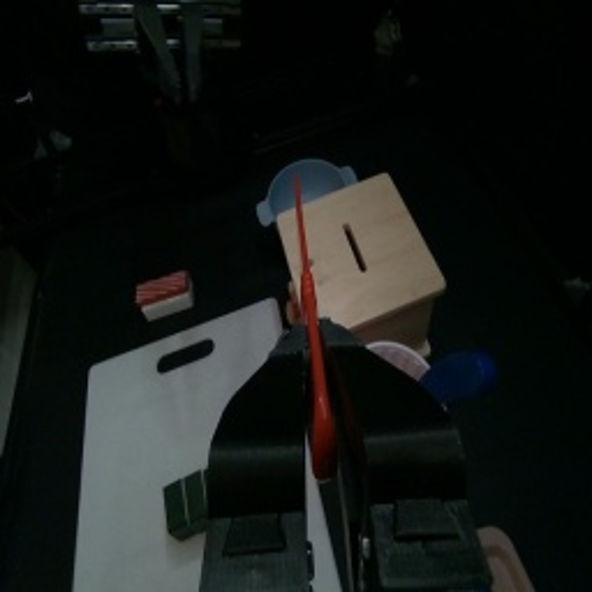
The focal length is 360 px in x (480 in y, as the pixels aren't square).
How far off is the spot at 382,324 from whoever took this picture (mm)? Roughly 391 mm
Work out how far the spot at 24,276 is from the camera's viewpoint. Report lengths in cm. Roughly 135.2 cm
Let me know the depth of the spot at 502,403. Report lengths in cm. Roughly 42.4 cm
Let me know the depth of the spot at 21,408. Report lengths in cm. Roughly 49.3 cm
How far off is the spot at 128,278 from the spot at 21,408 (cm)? Roughly 19.5 cm
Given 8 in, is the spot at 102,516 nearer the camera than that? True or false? False
